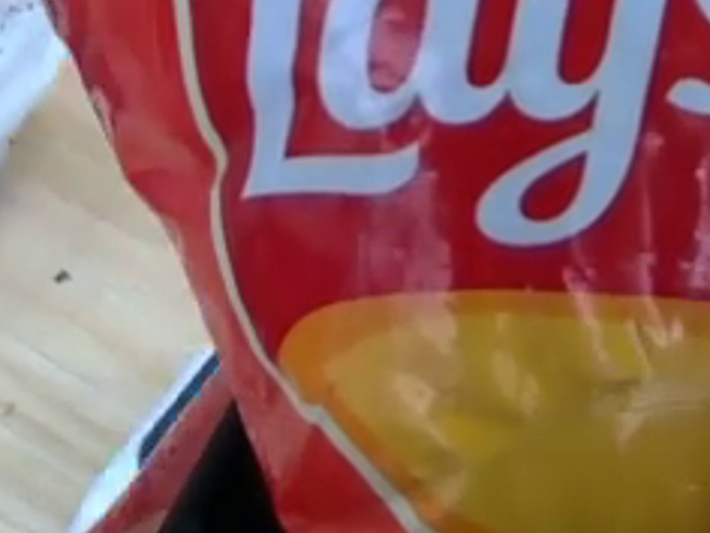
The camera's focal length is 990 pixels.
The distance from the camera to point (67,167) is 42.3 centimetres.
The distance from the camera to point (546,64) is 5.8 centimetres.
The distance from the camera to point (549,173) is 6.1 centimetres.
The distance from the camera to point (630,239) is 6.2 centimetres.
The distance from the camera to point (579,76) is 5.9 centimetres.
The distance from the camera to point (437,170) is 6.1 centimetres.
